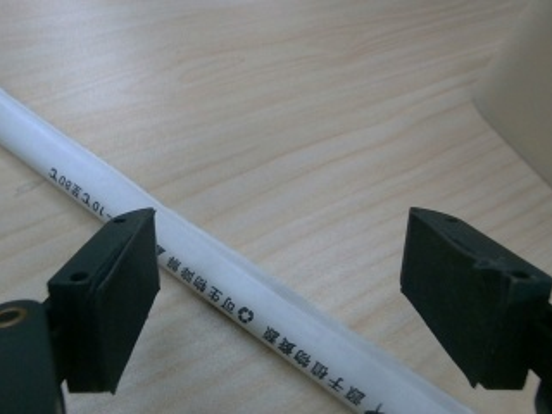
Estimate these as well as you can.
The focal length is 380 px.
Q: does the camera sit more than 20 in from pixel (268,121)
Answer yes or no.
A: no
Q: From this vantage point, how far off is the straw @ (87,185) (inches)? Number only.
A: 5
Q: What depth does the camera see pixel (502,292) at (inches)? Number only.
A: 3
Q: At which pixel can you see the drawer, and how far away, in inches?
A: no drawer visible
